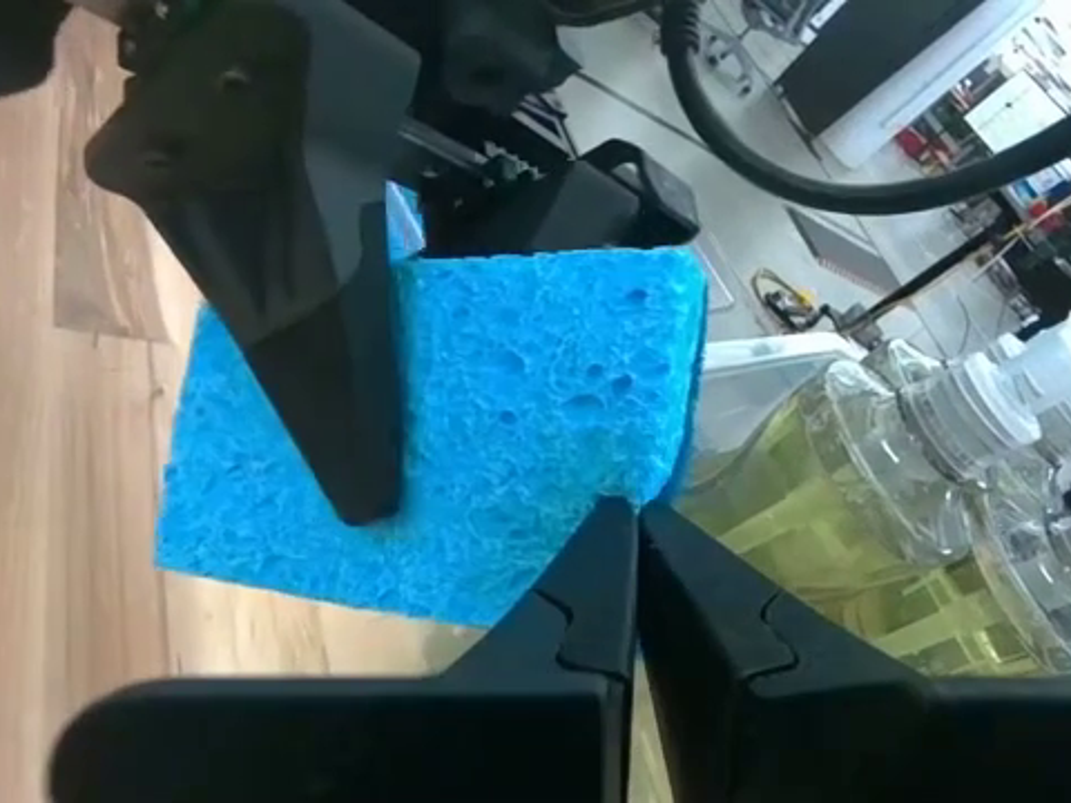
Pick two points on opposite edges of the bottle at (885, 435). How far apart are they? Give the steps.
Physical size ≈ 6.3 cm
Edges: (827, 369), (972, 535)
Size in pixels = √((972 − 827)² + (535 − 369)²) = 220 px
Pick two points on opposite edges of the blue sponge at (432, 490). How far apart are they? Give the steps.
Physical size ≈ 6.1 cm
Edges: (432, 262), (432, 616)
Size in pixels = 616 − 262 = 354 px
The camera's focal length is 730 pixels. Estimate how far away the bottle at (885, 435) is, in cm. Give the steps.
Depth = focal length × physical size ÷ size in pixels = 730 × 6.3 ÷ 220 = 20.9 cm
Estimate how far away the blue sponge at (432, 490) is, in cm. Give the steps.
Depth = focal length × physical size ÷ size in pixels = 730 × 6.1 ÷ 354 = 12.6 cm
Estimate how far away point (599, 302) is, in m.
0.119
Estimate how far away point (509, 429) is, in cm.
12.2
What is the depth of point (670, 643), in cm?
8.3
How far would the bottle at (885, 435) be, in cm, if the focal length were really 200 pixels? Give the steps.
Depth = focal length × physical size ÷ size in pixels = 200 × 6.3 ÷ 220 = 5.7 cm
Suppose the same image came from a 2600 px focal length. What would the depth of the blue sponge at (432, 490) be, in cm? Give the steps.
Depth = focal length × physical size ÷ size in pixels = 2600 × 6.1 ÷ 354 = 44.8 cm
